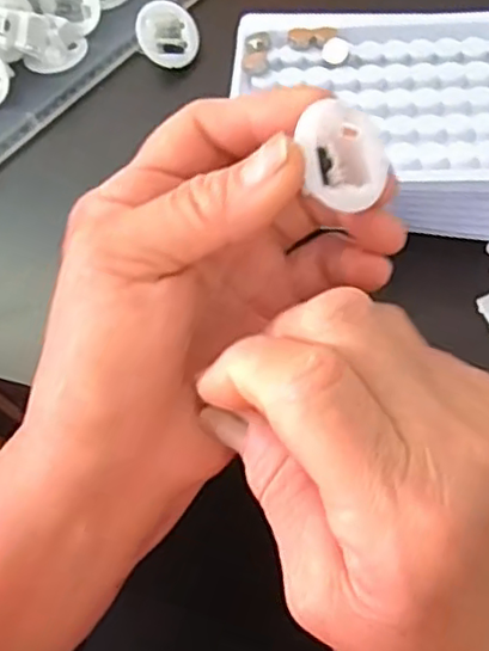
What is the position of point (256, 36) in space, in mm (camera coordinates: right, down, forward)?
(6, -131, 330)

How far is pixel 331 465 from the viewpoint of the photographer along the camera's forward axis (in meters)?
0.170

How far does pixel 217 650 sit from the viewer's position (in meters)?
0.413

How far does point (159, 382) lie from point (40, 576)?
7.5 centimetres

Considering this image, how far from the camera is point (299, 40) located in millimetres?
328

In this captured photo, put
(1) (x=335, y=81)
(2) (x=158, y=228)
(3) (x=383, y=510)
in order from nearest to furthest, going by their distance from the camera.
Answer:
1. (3) (x=383, y=510)
2. (2) (x=158, y=228)
3. (1) (x=335, y=81)

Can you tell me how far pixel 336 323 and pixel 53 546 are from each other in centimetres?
11.5

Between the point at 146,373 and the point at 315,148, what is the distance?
80 mm

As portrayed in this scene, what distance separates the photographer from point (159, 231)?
20.7cm

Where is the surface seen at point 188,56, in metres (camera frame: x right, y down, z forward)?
(-0.029, -0.142, 0.388)

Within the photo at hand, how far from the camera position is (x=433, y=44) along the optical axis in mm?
320

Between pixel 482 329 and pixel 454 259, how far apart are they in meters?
0.034

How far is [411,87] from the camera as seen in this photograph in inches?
12.27

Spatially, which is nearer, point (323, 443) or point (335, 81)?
point (323, 443)

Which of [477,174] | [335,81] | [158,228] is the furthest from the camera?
[335,81]

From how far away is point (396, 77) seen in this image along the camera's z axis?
1.034 feet

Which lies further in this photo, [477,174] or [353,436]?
[477,174]

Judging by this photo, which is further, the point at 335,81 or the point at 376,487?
the point at 335,81

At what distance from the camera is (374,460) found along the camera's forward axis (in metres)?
0.168

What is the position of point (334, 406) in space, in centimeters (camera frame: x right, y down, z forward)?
(2.1, 1.9, 17.2)

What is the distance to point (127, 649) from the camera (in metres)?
0.394

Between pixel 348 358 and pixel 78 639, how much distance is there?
0.152 meters

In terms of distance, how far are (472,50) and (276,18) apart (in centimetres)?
9.1
